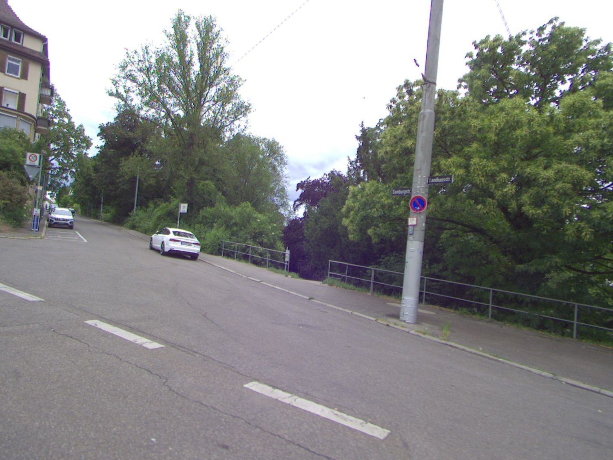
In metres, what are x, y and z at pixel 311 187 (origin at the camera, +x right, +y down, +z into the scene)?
(0.53, -4.53, 45.50)

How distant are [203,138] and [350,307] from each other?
2687 cm

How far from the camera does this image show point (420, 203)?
33.4 feet

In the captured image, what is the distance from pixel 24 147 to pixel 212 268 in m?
22.1

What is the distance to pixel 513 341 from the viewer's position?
367 inches

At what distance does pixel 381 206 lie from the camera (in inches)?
508

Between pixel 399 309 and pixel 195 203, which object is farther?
pixel 195 203

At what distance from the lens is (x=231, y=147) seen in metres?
34.3

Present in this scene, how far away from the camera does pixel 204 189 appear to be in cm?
3508

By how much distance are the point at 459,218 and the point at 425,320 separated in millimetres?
5281

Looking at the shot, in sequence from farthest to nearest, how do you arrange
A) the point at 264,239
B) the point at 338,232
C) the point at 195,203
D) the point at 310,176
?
1. the point at 310,176
2. the point at 195,203
3. the point at 264,239
4. the point at 338,232

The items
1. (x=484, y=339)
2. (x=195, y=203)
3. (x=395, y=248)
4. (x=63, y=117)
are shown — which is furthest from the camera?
(x=63, y=117)

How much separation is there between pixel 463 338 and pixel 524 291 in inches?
219

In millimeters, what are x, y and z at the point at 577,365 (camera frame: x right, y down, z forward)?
(5219, 2510, 7868)

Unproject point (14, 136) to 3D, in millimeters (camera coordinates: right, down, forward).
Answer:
(-21767, -6644, 29428)

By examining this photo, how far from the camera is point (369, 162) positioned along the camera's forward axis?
21.1 metres

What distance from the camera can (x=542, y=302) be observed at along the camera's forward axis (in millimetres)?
11963

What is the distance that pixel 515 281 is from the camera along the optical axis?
47.2ft

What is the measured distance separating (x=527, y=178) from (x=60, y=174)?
68.8m

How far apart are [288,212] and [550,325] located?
163 ft

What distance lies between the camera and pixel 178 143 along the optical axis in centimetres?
3129

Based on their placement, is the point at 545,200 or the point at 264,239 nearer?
the point at 545,200

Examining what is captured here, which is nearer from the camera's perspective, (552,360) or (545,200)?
(552,360)
